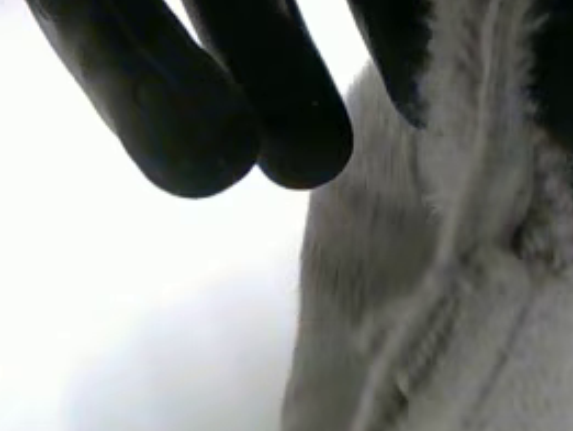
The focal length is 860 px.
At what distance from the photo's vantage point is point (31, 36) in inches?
23.31

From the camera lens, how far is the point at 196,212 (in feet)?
1.327

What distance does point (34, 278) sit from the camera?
15.78 inches

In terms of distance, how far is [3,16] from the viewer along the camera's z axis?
2.059 ft

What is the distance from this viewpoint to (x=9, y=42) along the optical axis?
59.2cm
